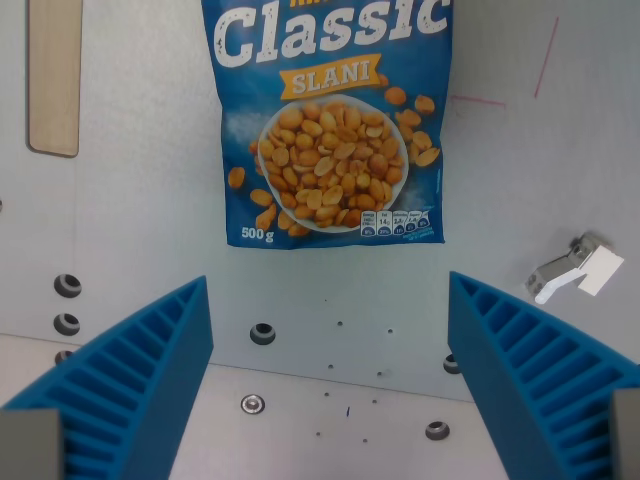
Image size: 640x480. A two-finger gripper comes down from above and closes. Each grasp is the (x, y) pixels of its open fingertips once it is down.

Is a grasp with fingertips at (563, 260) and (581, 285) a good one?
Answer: No

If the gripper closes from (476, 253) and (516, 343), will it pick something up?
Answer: No

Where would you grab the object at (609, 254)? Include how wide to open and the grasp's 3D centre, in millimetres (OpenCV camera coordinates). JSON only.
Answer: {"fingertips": [[550, 247], [593, 298]], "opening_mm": 51, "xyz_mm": [167, 13, 406]}

